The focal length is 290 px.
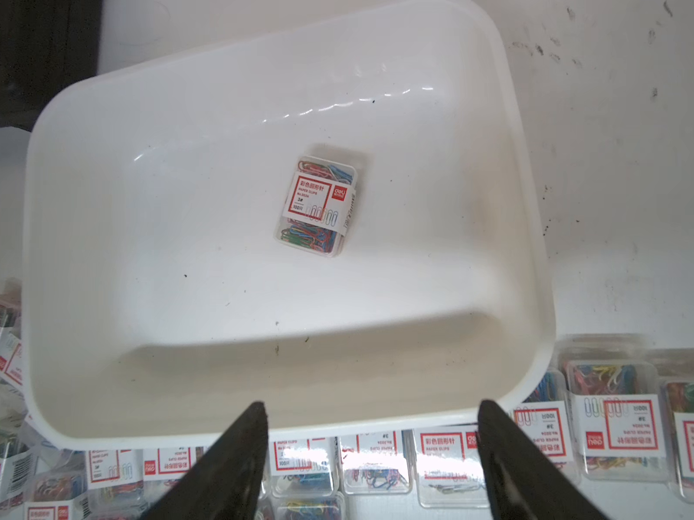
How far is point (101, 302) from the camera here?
29.2 cm

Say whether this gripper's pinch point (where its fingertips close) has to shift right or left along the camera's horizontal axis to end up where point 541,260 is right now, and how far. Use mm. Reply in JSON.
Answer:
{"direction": "right", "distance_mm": 101}

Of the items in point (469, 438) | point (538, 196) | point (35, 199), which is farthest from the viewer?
point (35, 199)

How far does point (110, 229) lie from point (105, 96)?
115 mm

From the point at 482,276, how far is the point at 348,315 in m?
0.110

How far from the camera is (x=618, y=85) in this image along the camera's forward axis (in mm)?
214

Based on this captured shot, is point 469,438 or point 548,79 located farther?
point 548,79

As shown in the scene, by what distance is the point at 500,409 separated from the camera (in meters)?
0.091

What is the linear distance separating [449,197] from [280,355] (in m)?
0.184

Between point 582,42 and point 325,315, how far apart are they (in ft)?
0.985

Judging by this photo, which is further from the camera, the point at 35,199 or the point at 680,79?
the point at 35,199

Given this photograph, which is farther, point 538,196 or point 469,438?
point 538,196

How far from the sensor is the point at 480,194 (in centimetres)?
22.8

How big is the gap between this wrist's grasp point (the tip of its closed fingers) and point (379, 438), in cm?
13.5

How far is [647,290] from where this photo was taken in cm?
19.7

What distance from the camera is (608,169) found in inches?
8.29

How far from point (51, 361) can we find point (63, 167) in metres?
0.156

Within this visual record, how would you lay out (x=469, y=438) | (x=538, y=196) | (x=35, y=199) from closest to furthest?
(x=469, y=438) → (x=538, y=196) → (x=35, y=199)

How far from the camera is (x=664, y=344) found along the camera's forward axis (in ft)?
0.629

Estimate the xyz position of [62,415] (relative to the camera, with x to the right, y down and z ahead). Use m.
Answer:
(-0.211, 0.108, 0.236)

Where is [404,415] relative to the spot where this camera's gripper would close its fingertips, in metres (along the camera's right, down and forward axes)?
(0.025, 0.033, 0.068)

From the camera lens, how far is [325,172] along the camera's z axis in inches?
9.93

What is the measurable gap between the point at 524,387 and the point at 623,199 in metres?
0.167

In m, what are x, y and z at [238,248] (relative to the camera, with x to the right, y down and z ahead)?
(-0.095, -0.010, 0.269)

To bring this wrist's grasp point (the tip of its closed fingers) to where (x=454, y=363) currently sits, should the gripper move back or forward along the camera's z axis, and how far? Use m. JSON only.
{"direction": "forward", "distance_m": 0.117}

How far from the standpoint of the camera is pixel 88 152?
29.3 centimetres

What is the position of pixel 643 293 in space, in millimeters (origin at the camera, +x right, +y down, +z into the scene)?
(218, 23, 198)
